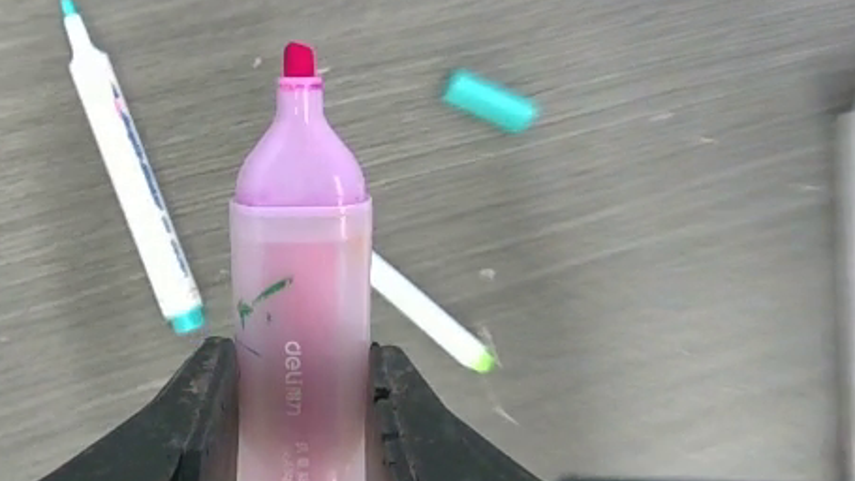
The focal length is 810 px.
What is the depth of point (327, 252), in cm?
13.3
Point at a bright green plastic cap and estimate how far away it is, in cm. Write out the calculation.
Position in the image: (472, 94)
Endpoints: (448, 81), (532, 122)
Span in pixels = sqrt((532 - 448)**2 + (122 - 81)**2) = 93 px
Real span ~ 3.2 cm
Distance = focal length * real span / span in pixels = 810 * 3.2 / 93 = 27.9 cm
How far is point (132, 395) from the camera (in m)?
0.268
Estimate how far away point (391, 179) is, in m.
0.280
